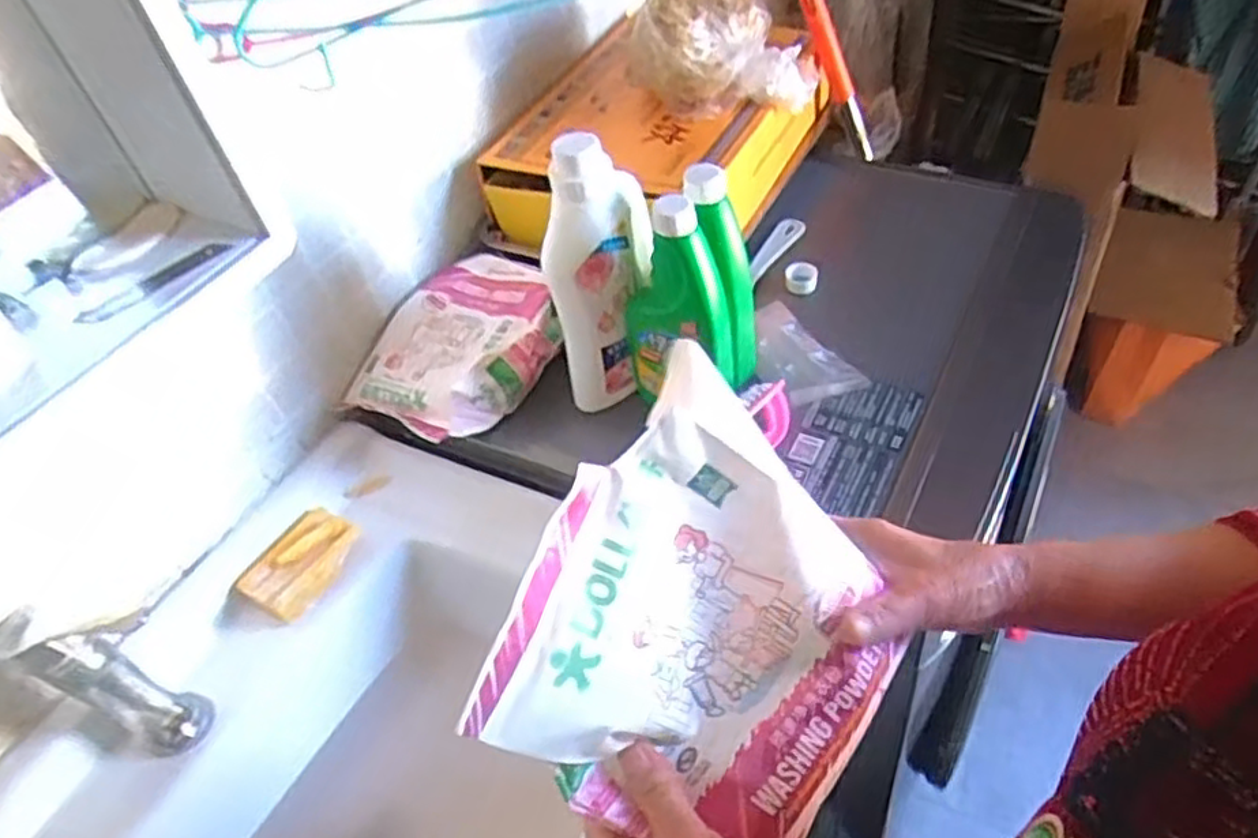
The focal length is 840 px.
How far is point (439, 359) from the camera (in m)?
0.786
